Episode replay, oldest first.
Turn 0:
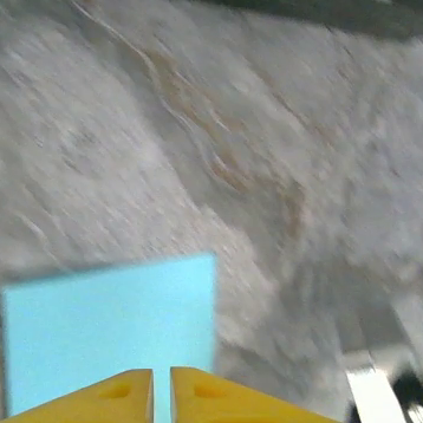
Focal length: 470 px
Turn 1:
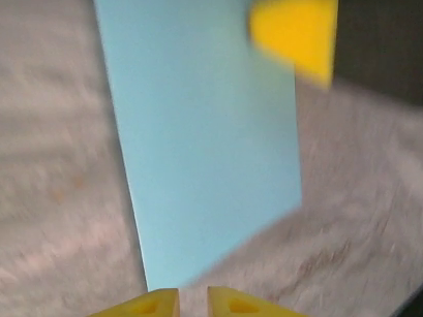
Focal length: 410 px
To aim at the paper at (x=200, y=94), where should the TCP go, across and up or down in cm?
0.3 cm to the right / 2.7 cm up

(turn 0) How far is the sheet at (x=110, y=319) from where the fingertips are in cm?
9.1 cm

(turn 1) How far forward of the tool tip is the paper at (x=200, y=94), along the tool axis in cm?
8.0 cm

